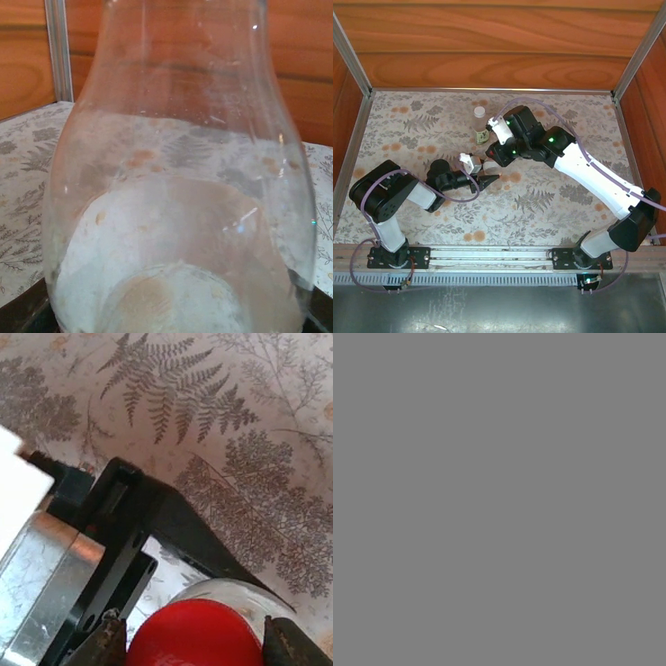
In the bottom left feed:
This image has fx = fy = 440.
**Question:** Estimate the distance between the camera and the spot at (162, 362). Use millimeters.
**Answer:** 400 millimeters

**Question:** How far is the spot at (308, 385) from me, looking through this camera? Use millimeters.
**Answer:** 361 millimeters

**Question:** Let me know the depth of the spot at (274, 498). Use millimeters.
**Answer:** 345 millimeters

**Question:** So how far away from us is the spot at (204, 415) in this picture? Use millimeters.
**Answer:** 377 millimeters

**Question:** What is the distance between the spot at (204, 415) and the spot at (86, 651), measured point to point? Use millimeters.
**Answer:** 320 millimeters

**Question:** Identify the one closer to the camera: the spot at (199, 391) or the spot at (86, 651).
**Answer:** the spot at (86, 651)

**Question:** Quick one: depth of the spot at (328, 477)? Use millimeters.
**Answer:** 339 millimeters

